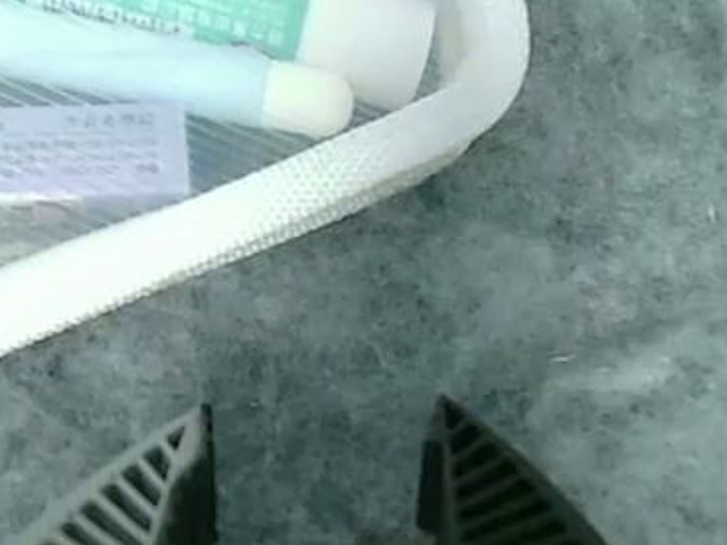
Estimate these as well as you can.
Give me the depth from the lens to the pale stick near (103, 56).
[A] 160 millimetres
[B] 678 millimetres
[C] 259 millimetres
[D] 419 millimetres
A
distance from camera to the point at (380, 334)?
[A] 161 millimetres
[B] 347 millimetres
A
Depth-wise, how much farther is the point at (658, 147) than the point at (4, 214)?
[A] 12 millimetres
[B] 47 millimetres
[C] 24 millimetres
C
